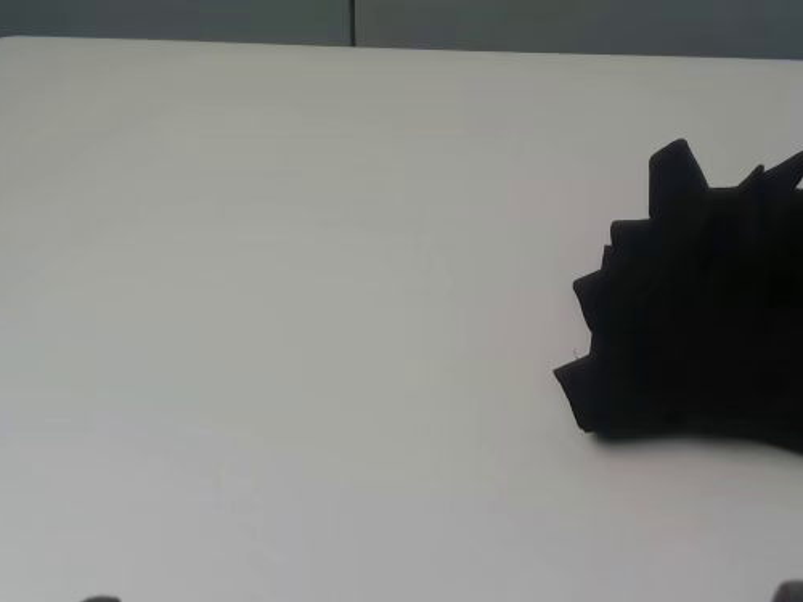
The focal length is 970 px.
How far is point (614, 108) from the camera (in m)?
0.636
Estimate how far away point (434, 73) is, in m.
0.650
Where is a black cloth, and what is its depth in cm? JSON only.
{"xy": [752, 309], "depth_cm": 48.8}
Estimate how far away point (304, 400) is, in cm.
47.3
